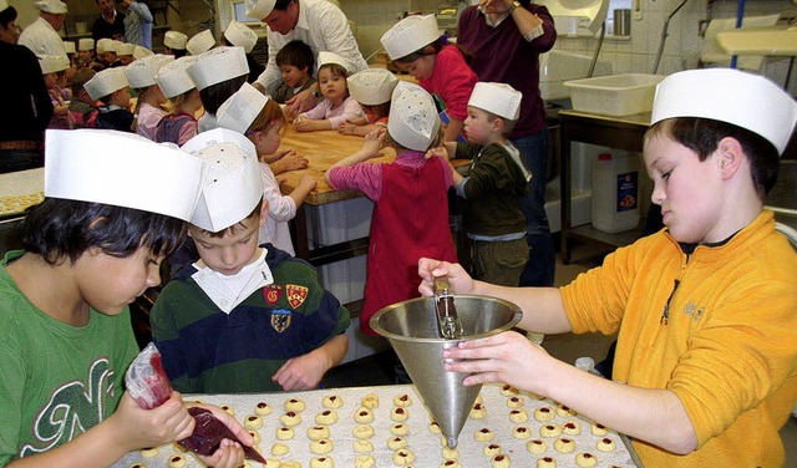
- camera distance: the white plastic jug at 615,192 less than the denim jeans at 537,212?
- No
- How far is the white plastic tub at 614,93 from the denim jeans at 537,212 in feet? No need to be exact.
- 2 feet
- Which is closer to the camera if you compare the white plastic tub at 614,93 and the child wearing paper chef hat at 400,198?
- The child wearing paper chef hat
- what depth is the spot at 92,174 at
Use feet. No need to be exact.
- 8 feet
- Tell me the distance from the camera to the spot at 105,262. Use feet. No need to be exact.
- 8 feet
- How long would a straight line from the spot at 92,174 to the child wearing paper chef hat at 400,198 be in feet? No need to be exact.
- 5 feet
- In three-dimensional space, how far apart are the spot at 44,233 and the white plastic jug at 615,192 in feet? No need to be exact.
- 10 feet
